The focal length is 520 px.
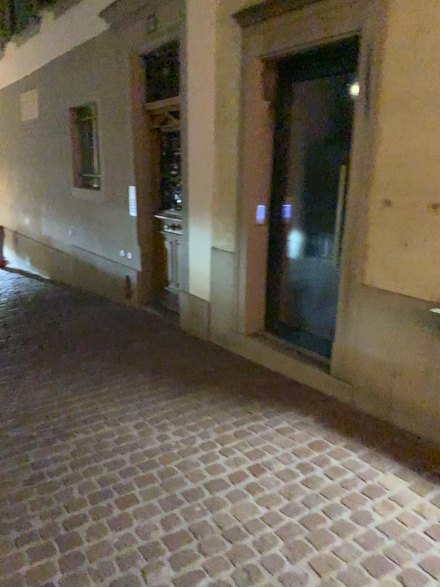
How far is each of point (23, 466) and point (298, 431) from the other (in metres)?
1.39

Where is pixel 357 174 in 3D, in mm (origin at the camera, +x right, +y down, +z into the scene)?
(777, -673, 2938)

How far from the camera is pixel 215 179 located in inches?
162

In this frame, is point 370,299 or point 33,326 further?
point 33,326

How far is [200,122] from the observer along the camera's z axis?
4.22m

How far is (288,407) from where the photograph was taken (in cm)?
306

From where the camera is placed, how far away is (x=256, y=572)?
1.82 m

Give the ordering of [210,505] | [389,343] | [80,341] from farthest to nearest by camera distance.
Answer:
[80,341] → [389,343] → [210,505]

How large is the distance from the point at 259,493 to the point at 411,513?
0.62 m

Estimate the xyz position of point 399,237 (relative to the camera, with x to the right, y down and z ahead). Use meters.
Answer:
(0.93, -0.29, 2.69)

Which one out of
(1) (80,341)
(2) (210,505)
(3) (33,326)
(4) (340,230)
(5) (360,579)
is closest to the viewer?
(5) (360,579)

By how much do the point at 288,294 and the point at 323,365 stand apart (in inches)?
25.3

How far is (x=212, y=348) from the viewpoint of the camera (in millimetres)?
4198

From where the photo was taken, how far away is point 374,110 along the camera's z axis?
2.74 metres

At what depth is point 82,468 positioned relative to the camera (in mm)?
2487

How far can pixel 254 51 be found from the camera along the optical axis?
11.7 ft

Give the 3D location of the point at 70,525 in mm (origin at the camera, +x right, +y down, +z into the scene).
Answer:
(-596, 923, 2081)

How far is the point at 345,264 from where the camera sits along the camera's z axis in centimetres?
305

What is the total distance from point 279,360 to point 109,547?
77.3 inches

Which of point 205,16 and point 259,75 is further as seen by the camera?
point 205,16

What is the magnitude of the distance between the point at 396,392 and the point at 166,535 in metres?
1.45

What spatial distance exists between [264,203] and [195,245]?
3.16 feet
